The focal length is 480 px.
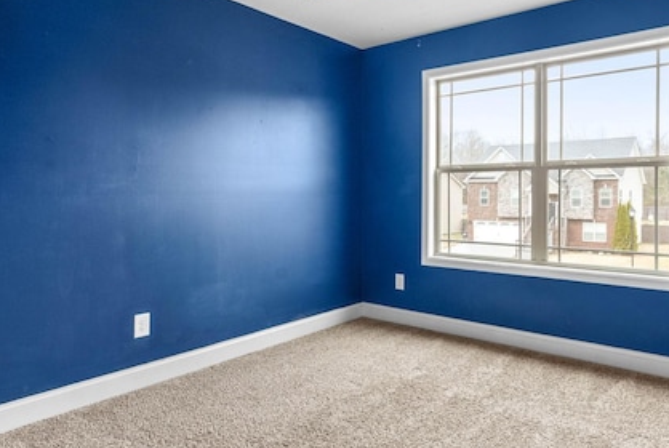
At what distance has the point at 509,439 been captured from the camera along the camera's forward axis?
221 cm

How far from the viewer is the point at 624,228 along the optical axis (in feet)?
10.1

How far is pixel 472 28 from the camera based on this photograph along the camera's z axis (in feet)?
12.0

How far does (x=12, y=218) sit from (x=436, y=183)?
290 centimetres

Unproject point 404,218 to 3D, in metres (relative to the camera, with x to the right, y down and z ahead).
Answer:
(0.62, -0.05, 4.19)

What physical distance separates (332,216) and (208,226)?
3.87ft

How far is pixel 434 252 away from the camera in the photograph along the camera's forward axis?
13.4 ft

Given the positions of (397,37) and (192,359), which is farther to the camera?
(397,37)

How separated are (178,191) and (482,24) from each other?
257 centimetres

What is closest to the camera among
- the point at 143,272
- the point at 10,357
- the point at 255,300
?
the point at 10,357

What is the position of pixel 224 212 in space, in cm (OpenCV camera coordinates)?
(-74, -9, 347)

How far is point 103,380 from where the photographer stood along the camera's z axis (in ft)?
9.55

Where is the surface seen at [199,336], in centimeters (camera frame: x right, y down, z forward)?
(-87, 73, 336)

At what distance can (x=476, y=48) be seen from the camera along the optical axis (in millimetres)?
3648

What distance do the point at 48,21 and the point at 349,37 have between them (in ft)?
7.46

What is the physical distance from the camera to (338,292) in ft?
14.1

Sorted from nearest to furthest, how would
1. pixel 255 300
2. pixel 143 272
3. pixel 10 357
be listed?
1. pixel 10 357
2. pixel 143 272
3. pixel 255 300

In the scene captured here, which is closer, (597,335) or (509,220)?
(597,335)

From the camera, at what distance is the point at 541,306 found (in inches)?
133

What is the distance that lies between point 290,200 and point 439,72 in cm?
163

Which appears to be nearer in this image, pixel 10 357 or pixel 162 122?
pixel 10 357

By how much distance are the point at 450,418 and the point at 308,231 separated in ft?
6.55

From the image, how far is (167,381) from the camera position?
10.3ft
